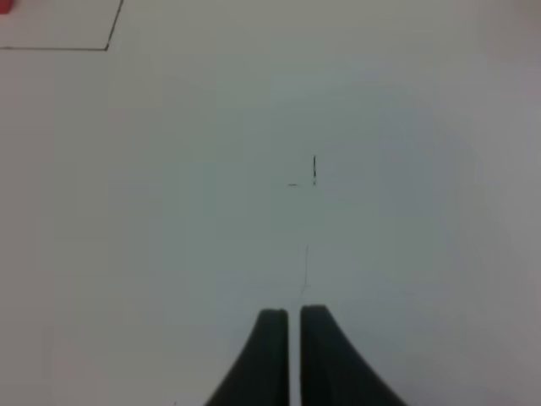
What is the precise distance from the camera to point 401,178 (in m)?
0.43

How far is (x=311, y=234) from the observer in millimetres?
398

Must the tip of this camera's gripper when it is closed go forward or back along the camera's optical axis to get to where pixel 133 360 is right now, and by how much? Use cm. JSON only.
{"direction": "forward", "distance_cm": 22.5}

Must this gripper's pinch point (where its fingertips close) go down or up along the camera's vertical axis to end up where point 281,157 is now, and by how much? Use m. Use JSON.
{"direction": "up", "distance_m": 0.070}

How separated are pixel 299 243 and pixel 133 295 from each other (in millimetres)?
128

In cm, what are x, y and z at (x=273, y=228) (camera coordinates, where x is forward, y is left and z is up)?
(40.1, -0.1, -1.9)

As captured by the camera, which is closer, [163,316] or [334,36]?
[163,316]

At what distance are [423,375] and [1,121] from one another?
0.40 metres

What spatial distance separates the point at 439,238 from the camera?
396mm

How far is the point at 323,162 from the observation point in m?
0.44

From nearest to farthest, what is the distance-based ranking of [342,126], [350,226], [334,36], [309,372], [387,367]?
[309,372]
[387,367]
[350,226]
[342,126]
[334,36]

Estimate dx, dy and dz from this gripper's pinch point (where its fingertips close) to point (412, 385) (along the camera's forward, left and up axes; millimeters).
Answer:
(218, -89, -88)

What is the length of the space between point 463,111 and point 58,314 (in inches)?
14.69

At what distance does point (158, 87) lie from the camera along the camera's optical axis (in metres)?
0.48

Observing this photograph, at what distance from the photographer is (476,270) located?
0.38 m

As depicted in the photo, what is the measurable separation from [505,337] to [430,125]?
19.1 cm

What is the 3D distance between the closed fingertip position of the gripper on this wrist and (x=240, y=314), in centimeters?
24.9

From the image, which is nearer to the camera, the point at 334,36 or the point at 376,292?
the point at 376,292

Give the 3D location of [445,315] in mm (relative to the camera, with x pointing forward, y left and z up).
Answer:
(363, -122, -78)

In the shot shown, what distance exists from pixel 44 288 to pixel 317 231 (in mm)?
204

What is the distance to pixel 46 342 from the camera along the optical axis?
352mm

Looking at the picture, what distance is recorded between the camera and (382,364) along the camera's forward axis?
0.35m

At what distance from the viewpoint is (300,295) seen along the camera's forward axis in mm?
371

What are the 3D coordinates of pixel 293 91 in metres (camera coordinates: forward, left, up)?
(0.479, -0.020, 0.104)

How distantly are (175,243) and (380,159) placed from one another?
185 mm

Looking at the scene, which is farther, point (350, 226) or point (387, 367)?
point (350, 226)

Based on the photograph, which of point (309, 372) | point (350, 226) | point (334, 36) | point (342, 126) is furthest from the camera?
point (334, 36)
